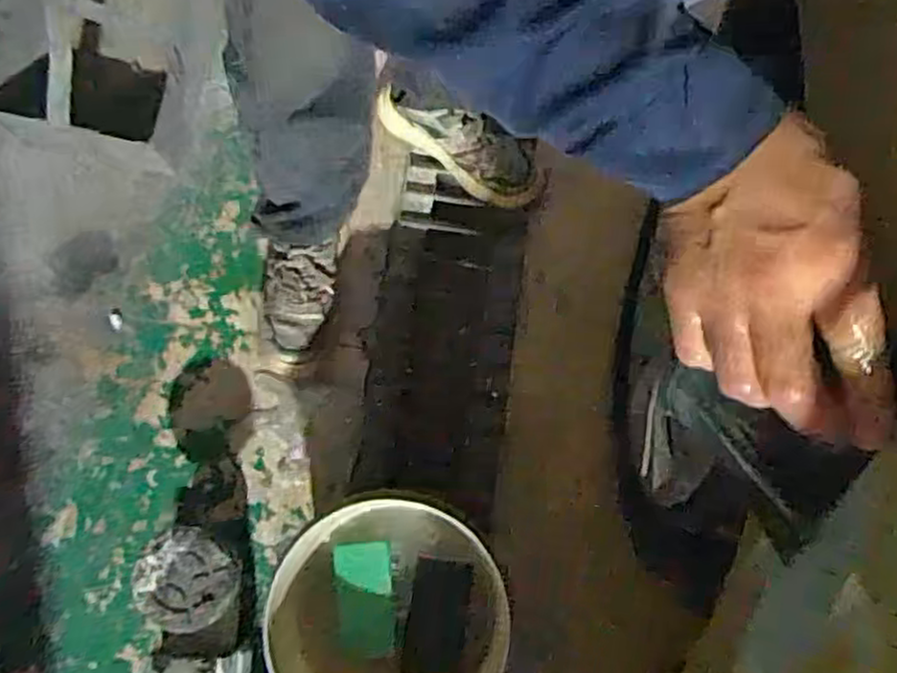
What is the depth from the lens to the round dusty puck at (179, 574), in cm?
90.0
